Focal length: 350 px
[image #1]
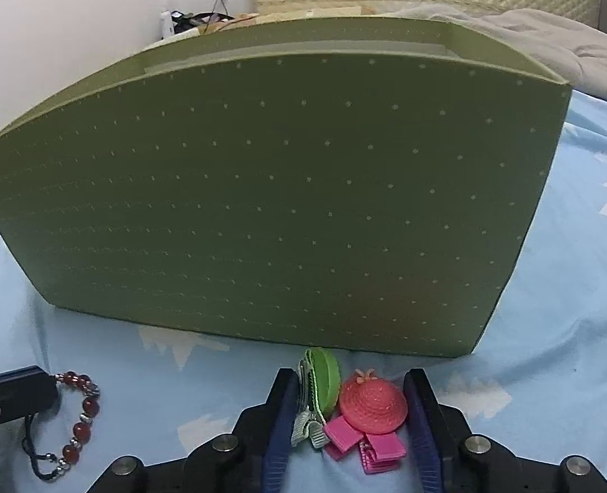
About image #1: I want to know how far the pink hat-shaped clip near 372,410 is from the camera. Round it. 10 centimeters
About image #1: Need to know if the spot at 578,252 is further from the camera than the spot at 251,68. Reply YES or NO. YES
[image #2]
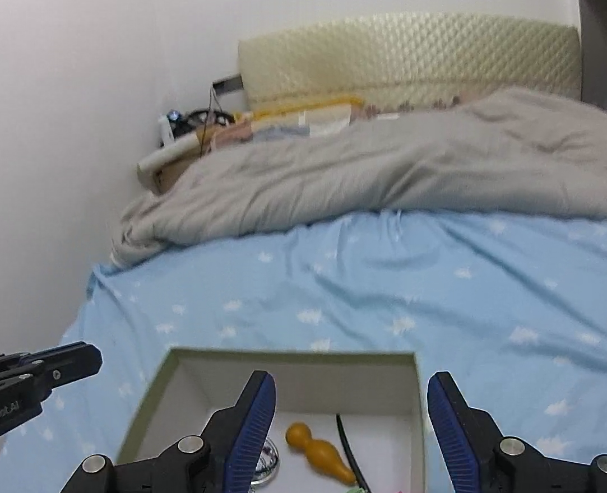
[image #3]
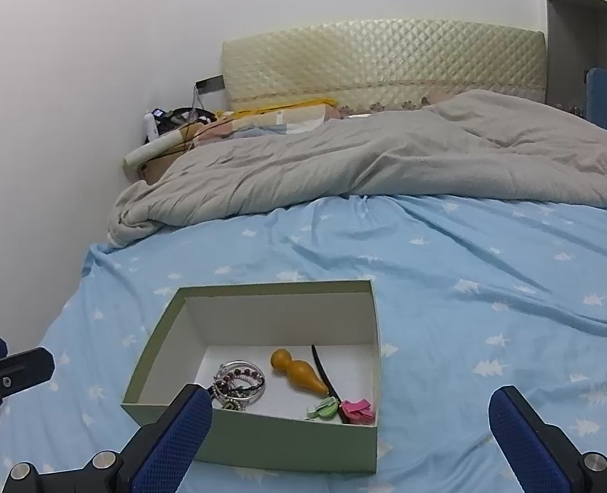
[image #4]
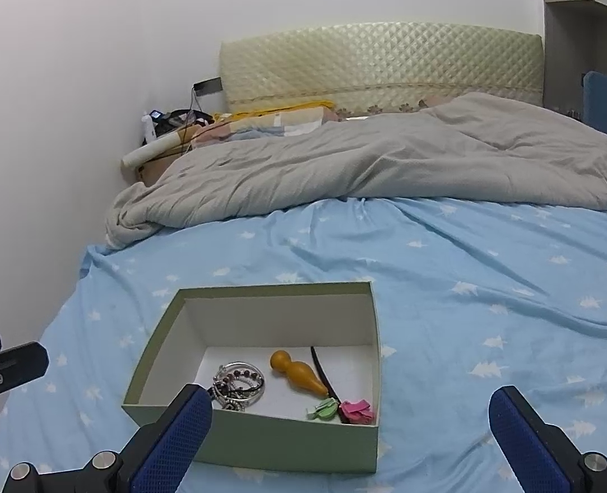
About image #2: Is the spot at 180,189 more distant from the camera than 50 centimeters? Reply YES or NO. YES
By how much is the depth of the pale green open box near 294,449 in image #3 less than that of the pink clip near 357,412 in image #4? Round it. 7 centimeters
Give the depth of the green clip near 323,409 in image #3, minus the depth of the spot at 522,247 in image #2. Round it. -14 centimeters
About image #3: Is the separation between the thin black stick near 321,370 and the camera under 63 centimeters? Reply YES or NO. YES
